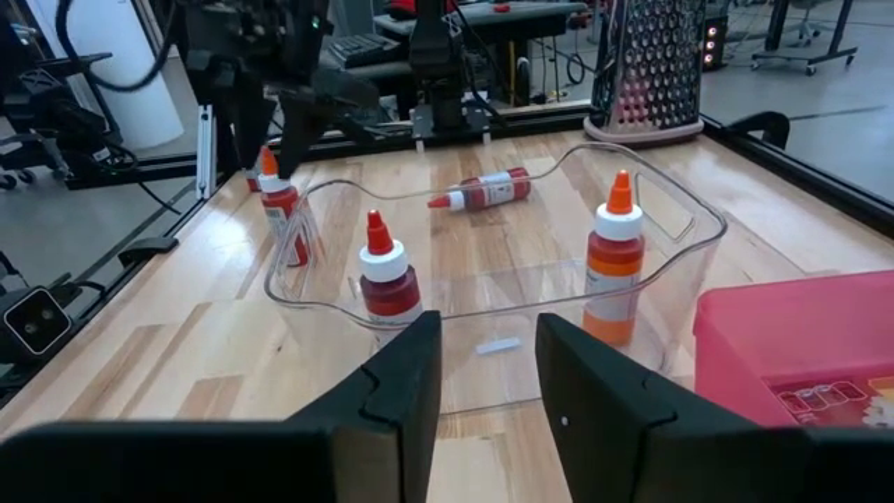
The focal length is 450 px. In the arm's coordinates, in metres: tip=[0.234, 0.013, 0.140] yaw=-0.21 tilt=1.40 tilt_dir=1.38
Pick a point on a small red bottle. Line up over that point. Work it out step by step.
Small red bottle: pixel (389, 285)
Where the gripper would land: below the picture
Offset right in the picture ≈ -0.052 m
Offset up in the picture ≈ 0.129 m
Picture right, in the arm's axes = (cos(yaw), sin(yaw)) = (cos(-0.21), sin(-0.21)) = (0.978, -0.208)
Picture up, in the arm's axes = (-sin(yaw), cos(yaw)) = (0.208, 0.978)
Move = offset right × picture right + offset up × picture up = -0.052 × (0.978, -0.208) + 0.129 × (0.208, 0.978) = (-0.024, 0.137) m
New position = tip + move = (0.234, 0.013) + (-0.024, 0.137) = (0.210, 0.150) m
Length of the move = √((-0.024)² + 0.137²) = 0.139 m
Lined up to begin with (within 0.02 m)? 0.139 ≥ 0.02, so no
